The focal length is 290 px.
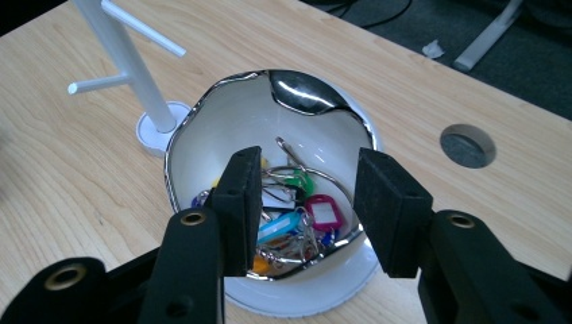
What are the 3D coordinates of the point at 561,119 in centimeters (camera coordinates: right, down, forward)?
(26.8, -4.1, 28.3)

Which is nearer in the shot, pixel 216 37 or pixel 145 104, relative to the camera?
pixel 145 104

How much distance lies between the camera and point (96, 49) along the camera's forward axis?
373 mm

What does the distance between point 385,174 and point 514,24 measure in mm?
1684

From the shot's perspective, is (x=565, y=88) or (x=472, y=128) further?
(x=565, y=88)

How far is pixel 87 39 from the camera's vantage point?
38.3 cm

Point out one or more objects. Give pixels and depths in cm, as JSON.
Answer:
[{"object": "white stand", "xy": [127, 64], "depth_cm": 21.4}]

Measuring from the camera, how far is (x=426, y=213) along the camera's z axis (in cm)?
7.4

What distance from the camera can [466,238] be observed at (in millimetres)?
63

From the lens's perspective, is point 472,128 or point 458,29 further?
point 458,29

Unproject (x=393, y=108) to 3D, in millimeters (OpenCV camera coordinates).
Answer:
(110, -54, 300)

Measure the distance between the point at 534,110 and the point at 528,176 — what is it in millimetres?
82

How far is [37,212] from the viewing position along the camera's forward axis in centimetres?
26.4

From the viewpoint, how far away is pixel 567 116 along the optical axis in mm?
1057

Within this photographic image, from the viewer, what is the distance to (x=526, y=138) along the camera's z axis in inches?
10.78

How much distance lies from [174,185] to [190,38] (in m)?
0.262

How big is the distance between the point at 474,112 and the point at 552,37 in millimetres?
1433

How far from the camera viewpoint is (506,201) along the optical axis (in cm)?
24.5
